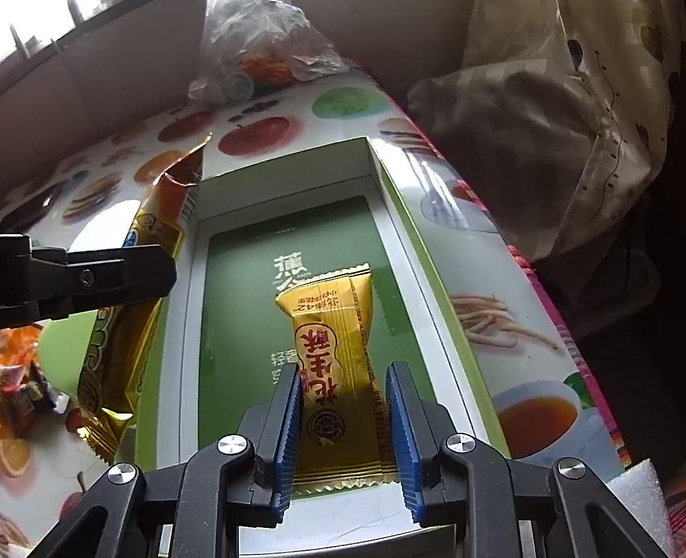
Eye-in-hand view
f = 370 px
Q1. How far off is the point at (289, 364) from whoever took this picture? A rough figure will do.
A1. 0.12m

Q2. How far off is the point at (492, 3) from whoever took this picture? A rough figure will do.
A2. 0.45m

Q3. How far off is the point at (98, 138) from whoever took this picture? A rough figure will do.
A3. 0.54m

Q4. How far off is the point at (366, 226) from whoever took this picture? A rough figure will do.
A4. 0.24m

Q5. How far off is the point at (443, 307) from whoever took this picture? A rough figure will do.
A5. 0.16m

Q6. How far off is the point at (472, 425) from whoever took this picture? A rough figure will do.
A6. 0.15m

